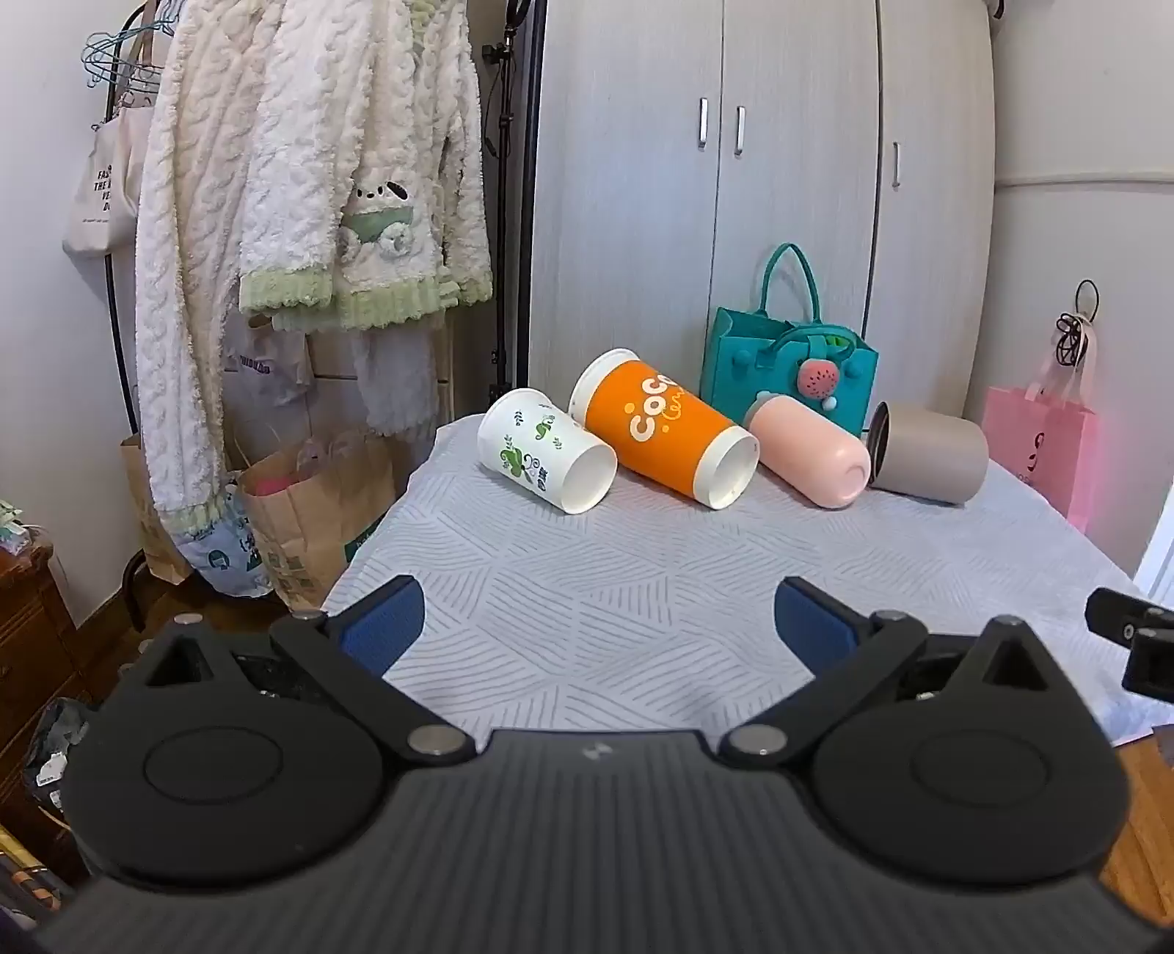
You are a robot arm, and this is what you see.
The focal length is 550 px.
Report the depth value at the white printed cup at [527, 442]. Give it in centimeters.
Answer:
36.2 centimeters
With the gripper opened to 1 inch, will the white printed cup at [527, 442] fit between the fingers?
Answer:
No
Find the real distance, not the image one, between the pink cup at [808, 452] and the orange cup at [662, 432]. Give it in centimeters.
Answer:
11.6 centimeters
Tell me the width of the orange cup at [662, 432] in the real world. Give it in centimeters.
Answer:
6.9 centimeters
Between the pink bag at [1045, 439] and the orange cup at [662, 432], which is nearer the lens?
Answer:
The orange cup
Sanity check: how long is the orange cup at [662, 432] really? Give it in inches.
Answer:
6.0 inches
